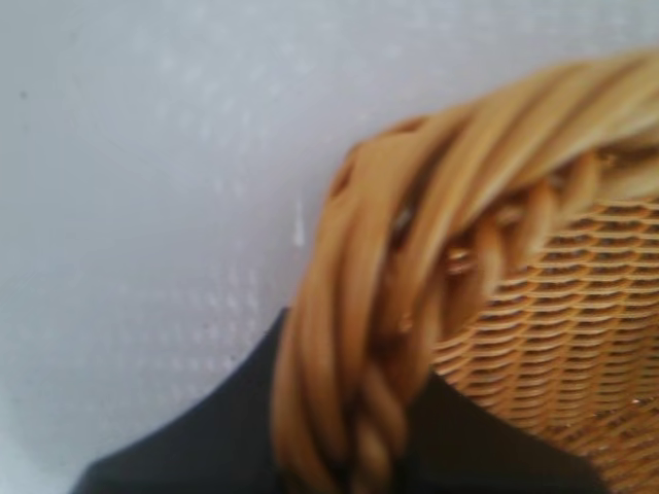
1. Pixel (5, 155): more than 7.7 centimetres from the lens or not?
Yes.
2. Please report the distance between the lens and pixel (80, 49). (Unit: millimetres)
Around 115 millimetres.
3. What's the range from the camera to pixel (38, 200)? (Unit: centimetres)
Around 12.5 centimetres.
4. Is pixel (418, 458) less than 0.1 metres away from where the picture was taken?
Yes.
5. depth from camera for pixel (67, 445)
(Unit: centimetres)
Around 15.7 centimetres.
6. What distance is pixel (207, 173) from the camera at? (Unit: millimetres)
Around 137 millimetres.
